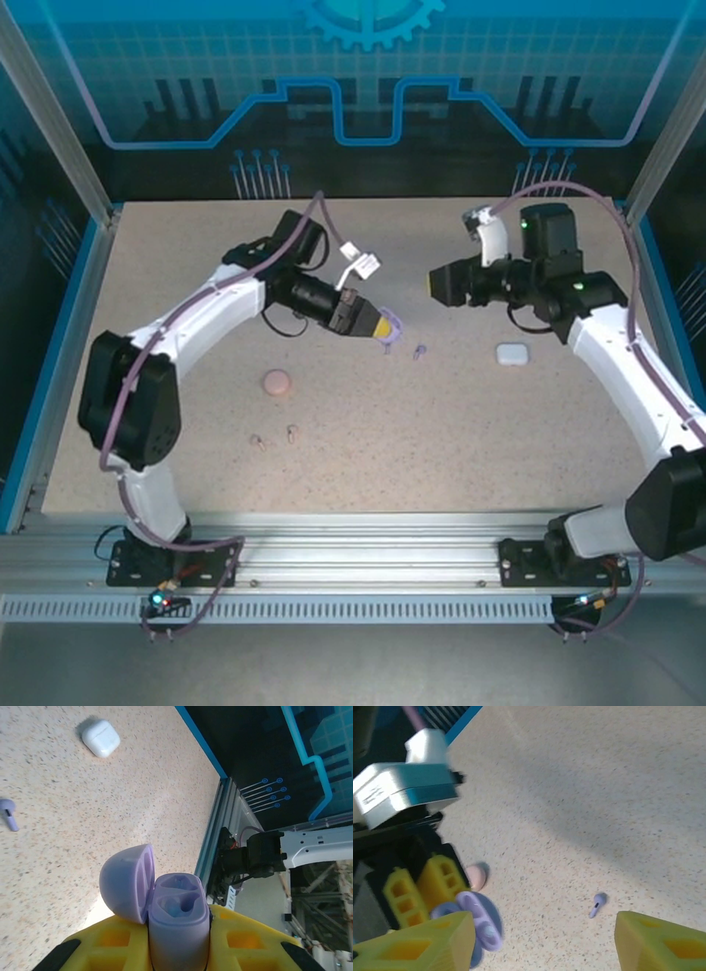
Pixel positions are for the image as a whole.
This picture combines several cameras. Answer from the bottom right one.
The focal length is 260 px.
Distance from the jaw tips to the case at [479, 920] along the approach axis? Roughly 6.5 cm ahead of the tips.
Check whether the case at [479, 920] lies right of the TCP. No
